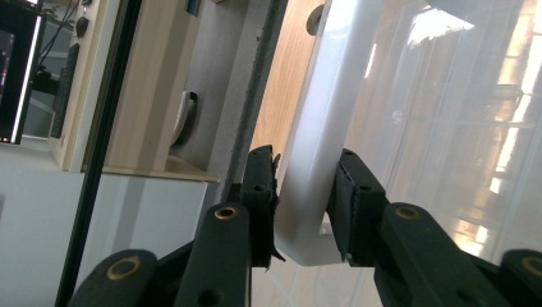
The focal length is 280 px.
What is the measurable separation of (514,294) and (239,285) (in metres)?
0.057

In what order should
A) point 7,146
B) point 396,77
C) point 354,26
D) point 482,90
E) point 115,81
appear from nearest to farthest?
1. point 354,26
2. point 482,90
3. point 396,77
4. point 115,81
5. point 7,146

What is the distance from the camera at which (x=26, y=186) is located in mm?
1041

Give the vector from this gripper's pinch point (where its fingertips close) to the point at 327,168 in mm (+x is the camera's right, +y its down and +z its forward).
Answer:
(10, -2, -18)

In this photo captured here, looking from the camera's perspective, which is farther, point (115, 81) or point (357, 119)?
point (115, 81)

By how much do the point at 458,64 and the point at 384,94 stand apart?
0.079 meters

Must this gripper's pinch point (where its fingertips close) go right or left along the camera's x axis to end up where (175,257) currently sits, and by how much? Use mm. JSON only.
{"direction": "left", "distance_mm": 34}

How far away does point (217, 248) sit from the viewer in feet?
0.203

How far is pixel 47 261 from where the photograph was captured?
114.5 cm

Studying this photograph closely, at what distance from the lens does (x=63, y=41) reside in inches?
63.56

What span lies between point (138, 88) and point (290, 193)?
4.305ft

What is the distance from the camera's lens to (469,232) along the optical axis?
0.258 meters

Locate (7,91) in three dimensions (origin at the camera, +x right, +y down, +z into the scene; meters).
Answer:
(-1.185, -0.276, 1.235)

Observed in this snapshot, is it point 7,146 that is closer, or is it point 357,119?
point 357,119

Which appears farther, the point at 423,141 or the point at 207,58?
the point at 207,58

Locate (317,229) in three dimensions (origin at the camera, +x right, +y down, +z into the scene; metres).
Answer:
(0.017, 0.028, 0.101)

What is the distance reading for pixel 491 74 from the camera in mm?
263

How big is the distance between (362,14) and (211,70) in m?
1.856

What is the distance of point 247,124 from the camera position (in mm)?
1493

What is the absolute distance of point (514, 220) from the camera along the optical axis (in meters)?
0.237

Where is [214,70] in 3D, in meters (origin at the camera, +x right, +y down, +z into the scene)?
(-0.376, -0.536, 1.813)

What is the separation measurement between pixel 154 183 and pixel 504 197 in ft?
4.443

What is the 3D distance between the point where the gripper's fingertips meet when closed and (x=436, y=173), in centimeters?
23.5

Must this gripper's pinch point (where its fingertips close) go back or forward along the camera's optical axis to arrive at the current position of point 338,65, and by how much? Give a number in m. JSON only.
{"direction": "back", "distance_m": 0.020}

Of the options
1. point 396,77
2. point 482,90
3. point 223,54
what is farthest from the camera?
point 223,54

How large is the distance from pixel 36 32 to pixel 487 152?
1.712 metres

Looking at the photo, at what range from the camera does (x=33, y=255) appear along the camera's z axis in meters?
1.108
